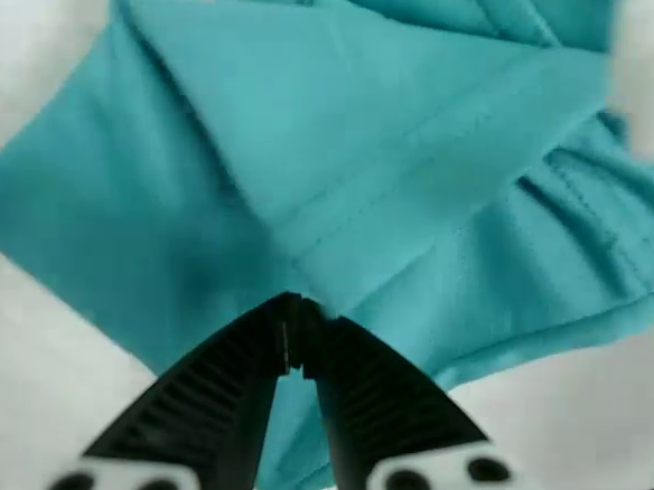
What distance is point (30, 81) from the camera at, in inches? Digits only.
5.2
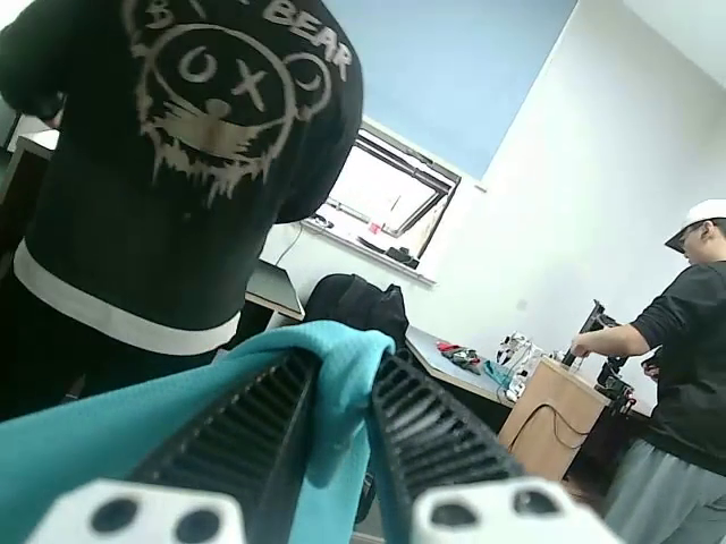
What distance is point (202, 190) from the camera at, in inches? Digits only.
25.7
